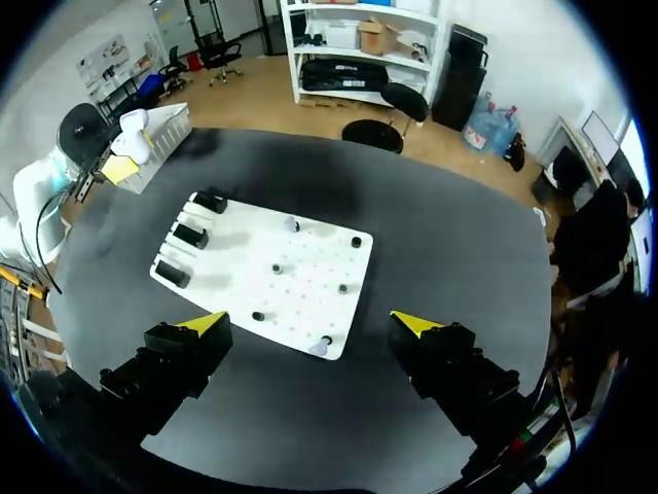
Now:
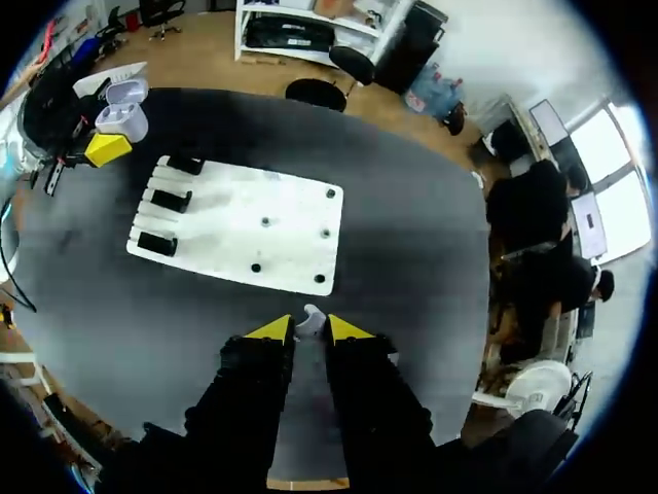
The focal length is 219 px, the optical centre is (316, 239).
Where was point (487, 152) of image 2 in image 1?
[550, 186]
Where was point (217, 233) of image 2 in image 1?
[230, 273]
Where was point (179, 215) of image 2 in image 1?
[197, 251]
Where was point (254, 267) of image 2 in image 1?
[256, 314]
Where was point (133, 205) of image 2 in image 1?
[162, 234]
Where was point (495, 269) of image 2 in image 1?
[557, 318]
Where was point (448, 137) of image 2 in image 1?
[511, 173]
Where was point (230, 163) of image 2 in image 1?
[254, 204]
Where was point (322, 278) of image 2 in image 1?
[329, 340]
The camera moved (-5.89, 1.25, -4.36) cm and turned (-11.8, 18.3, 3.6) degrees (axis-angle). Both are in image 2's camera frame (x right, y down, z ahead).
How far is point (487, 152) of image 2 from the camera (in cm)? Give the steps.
Same point in image 1: (550, 186)
Lens distortion: too large to triangulate
Estimated depth ≈ 146.9 cm
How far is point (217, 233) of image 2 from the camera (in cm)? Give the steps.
Same point in image 1: (230, 273)
Lens distortion: too large to triangulate
Estimated depth ≈ 26.2 cm
